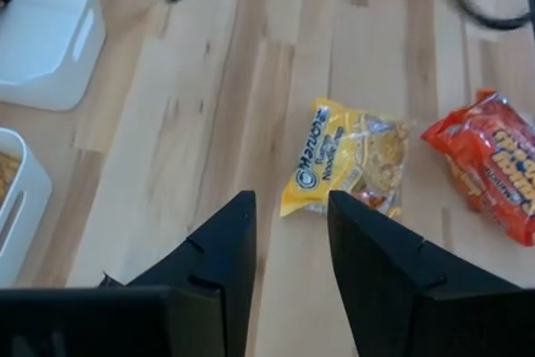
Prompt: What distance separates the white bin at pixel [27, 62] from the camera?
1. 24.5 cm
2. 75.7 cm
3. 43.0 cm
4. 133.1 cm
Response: 3

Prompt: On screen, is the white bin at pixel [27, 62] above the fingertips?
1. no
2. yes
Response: 2

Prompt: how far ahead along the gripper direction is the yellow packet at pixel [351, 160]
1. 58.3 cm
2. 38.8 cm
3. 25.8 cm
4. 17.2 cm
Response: 3

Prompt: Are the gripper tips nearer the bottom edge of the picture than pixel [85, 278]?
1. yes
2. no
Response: 2

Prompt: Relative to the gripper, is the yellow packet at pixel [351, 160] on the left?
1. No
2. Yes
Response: 1

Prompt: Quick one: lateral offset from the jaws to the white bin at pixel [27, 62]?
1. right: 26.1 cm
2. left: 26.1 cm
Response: 2

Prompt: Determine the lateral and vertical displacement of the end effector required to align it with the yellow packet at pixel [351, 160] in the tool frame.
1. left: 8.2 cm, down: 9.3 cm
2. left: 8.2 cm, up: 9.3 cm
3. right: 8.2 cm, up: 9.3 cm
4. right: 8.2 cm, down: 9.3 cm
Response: 4

